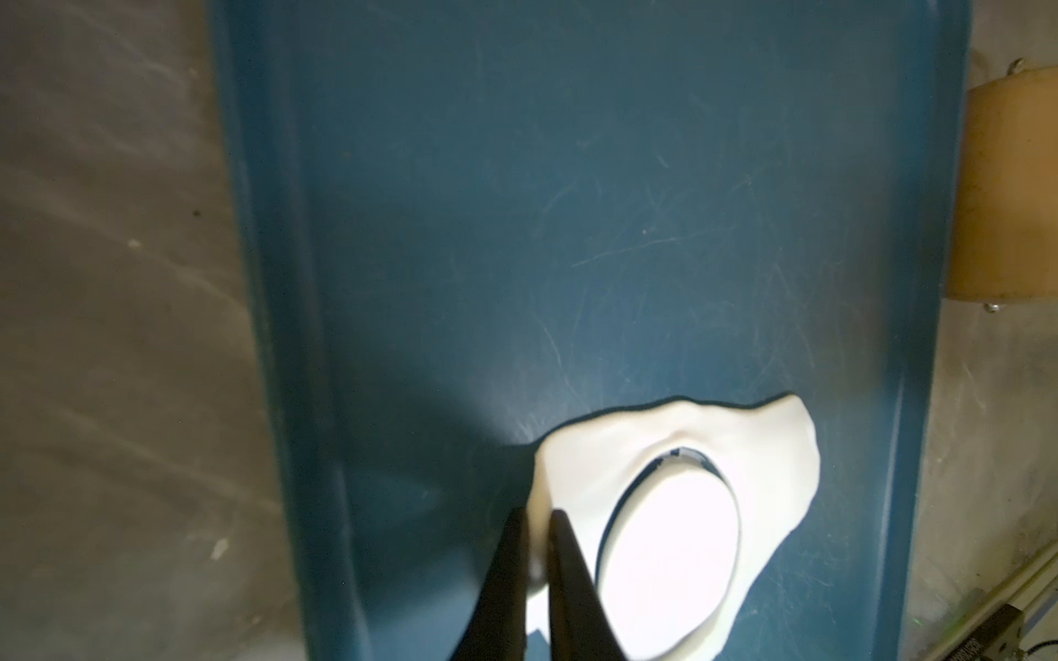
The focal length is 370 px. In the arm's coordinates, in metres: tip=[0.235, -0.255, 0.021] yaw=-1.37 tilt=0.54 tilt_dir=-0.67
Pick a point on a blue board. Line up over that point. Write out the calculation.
Blue board: at (575, 207)
Where the gripper would land: (517, 506)
Error right in the image: about 0.018 m
Error up in the image: about 0.078 m
Image right, in the arm's axes = (cos(yaw), sin(yaw)) = (cos(-1.37), sin(-1.37)) = (0.199, -0.980)
Image up, in the arm's axes = (-sin(yaw), cos(yaw)) = (0.980, 0.199)
Move = error right * image right + error up * image up = 0.018 * (0.199, -0.980) + 0.078 * (0.980, 0.199) = (0.080, -0.002) m
Goal = tip + move = (0.235, -0.255) + (0.080, -0.002) = (0.315, -0.257) m
Distance to move = sqrt(0.080^2 + (-0.002)^2) = 0.080 m
Already lined up (within 0.02 m)? 0.080 >= 0.02, so no
